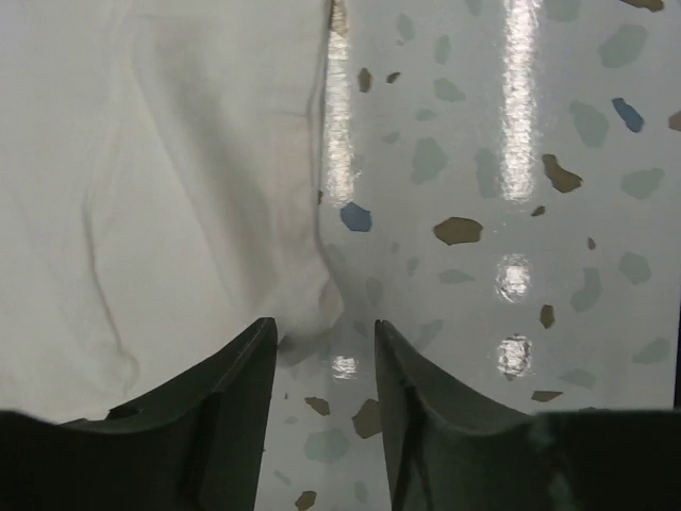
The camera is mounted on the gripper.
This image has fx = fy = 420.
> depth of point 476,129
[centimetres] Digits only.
17.6
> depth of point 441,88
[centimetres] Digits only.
17.7
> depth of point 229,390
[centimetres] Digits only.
8.5
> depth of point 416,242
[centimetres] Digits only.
18.6
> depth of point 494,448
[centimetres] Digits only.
4.1
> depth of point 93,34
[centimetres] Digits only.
20.3
